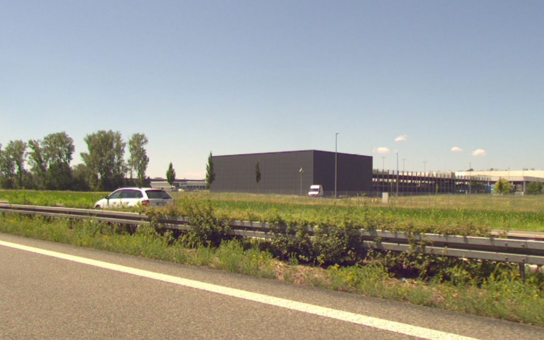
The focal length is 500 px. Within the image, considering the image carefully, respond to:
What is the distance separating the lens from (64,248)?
11717 mm

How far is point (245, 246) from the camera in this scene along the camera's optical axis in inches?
414

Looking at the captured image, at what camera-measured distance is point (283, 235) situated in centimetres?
945

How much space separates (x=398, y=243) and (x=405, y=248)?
19 centimetres

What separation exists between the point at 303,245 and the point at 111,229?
23.6ft

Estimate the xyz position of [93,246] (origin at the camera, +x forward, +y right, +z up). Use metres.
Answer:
(11.51, -4.09, -1.72)

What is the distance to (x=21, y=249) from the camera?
11.5 meters

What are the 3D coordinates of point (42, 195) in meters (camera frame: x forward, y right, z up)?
(17.71, -8.08, -0.89)

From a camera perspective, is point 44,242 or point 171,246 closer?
point 171,246

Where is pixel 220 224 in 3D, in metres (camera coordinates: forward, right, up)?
(10.63, -1.10, -1.13)

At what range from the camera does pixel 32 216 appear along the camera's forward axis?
17.4 m

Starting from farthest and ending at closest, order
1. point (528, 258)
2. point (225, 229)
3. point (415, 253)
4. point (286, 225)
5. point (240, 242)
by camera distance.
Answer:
point (240, 242) → point (225, 229) → point (286, 225) → point (415, 253) → point (528, 258)

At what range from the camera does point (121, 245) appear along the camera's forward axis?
37.5ft

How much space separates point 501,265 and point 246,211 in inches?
222

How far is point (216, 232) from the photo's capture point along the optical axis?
34.7 ft

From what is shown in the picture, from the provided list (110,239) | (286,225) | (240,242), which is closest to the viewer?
(286,225)

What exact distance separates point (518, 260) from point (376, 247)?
2196mm

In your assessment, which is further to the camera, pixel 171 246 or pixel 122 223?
pixel 122 223

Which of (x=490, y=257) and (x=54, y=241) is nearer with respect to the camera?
(x=490, y=257)

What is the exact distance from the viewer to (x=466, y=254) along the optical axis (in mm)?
7050

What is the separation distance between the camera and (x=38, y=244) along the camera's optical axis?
40.4ft

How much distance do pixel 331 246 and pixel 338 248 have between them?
0.15 meters

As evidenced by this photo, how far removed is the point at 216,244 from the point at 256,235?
1.37m
